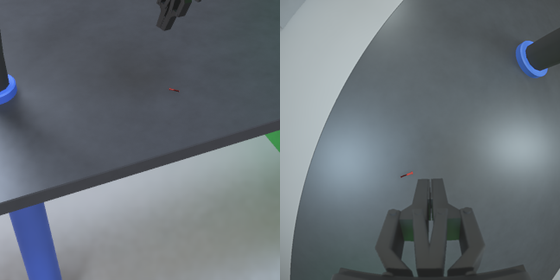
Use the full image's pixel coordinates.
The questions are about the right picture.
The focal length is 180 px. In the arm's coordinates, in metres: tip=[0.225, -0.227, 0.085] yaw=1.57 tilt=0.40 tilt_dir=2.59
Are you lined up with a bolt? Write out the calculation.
Bolt: at (407, 174)
Going straight down, the gripper lands at: (411, 162)
Offset right in the image ~ -0.009 m
Offset up in the image ~ -0.018 m
Image right, in the arm's axes = (cos(yaw), sin(yaw)) = (cos(1.57), sin(1.57)) = (0.001, 1.000)
Image up, in the arm's axes = (-sin(yaw), cos(yaw)) = (-1.000, 0.001)
Move = offset right * image right + offset up * image up = -0.009 * (0.001, 1.000) + (-0.018) * (-1.000, 0.001) = (0.018, -0.009) m
New position = tip + move = (0.225, -0.227) + (0.018, -0.009) = (0.243, -0.236) m
Length of the move = sqrt(0.018**2 + (-0.009)**2) = 0.02012 m
Lined up (within 0.02 m)? 0.02012 >= 0.02, so no
